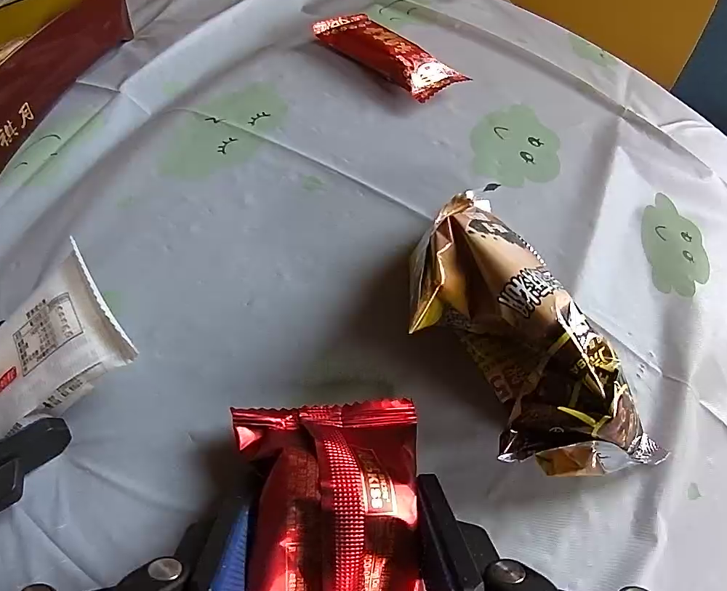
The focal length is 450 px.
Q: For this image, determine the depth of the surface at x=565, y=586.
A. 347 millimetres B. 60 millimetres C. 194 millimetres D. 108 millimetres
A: D
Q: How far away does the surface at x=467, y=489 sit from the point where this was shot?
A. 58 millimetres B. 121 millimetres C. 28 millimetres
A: B
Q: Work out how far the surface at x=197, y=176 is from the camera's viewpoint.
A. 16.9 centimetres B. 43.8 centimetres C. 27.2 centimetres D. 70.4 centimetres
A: A
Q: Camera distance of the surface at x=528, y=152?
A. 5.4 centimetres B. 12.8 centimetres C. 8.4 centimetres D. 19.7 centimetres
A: D
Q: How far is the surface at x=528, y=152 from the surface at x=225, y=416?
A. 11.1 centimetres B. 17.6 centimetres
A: B
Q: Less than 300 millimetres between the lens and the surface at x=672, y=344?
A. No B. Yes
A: B
